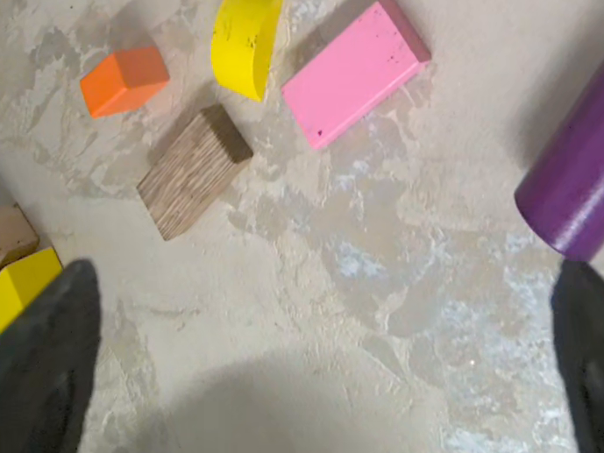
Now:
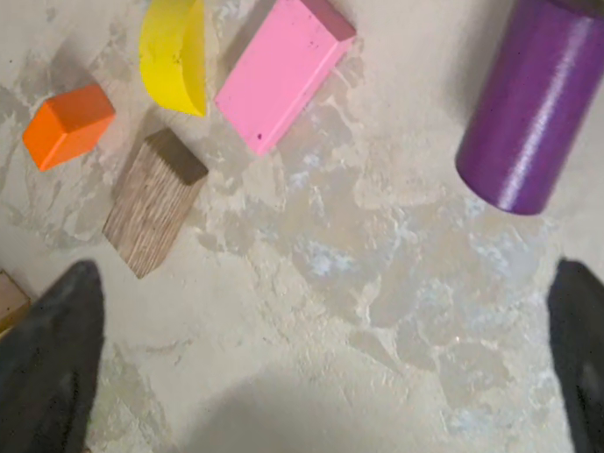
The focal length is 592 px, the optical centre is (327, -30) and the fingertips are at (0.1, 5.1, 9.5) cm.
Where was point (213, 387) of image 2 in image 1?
[213, 360]
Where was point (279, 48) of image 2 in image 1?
[356, 55]
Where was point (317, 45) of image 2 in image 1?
[397, 60]
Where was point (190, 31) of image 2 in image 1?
[268, 19]
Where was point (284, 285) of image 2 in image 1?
[307, 277]
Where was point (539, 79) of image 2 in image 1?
out of view
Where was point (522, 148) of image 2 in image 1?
[589, 197]
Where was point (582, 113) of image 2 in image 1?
out of view
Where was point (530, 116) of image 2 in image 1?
[603, 170]
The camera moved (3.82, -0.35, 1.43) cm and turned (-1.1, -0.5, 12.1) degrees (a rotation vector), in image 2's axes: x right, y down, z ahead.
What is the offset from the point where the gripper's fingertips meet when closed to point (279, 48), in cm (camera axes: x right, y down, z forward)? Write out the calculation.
Match in image 1: (356, 55)
Lens distortion: small
Corrected for the turn = (356, 55) rotated by (1.1, 0.5, -12.1) degrees = (377, 35)
Disparity in x = 377 - 279 = 98 px
Pixels from centre = 377 - 327 = 50 px
Depth = (focal length * move right - pixels from centre * move ahead) / disparity = (592 * 3.82 - 50 * 1.43) / 98 = (2261.44 - 71.5) / 98 = 2189.94 / 98 = 22.3 cm
Right of the camera = (x - centre x) * depth / focal length = (279 - 327) * 22.3 / 592 = -1.8 cm
Down from the camera = (y - centre y) * depth / focal length = (48 - (-30)) * 22.3 / 592 = 2.9 cm
From the fingertips = (right, down, depth) - fingertips = (-1.8, 2.9, 22.3) - (0.1, 5.1, 9.5) = (-1.9, -2.2, 12.8) cm
Would the fingertips close on that exact spot? no
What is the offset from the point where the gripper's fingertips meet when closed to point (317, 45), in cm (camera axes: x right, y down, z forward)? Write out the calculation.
Match in image 1: (397, 60)
Lens distortion: small
Corrected for the turn = (397, 60) rotated by (1.1, 0.5, -12.1) degrees = (418, 31)
Disparity in x = 418 - 317 = 101 px
Pixels from centre = 418 - 327 = 91 px
Depth = (focal length * move right - pixels from centre * move ahead) / disparity = (592 * 3.82 - 91 * 1.43) / 101 = (2261.44 - 130.13) / 101 = 2131.31 / 101 = 21.1 cm
Right of the camera: about -0.3 cm
Down from the camera: about 2.5 cm
From the fingertips = (right, down, depth) - fingertips = (-0.3, 2.5, 21.1) - (0.1, 5.1, 9.5) = (-0.4, -2.6, 11.6) cm
Would the fingertips close on that exact spot? no
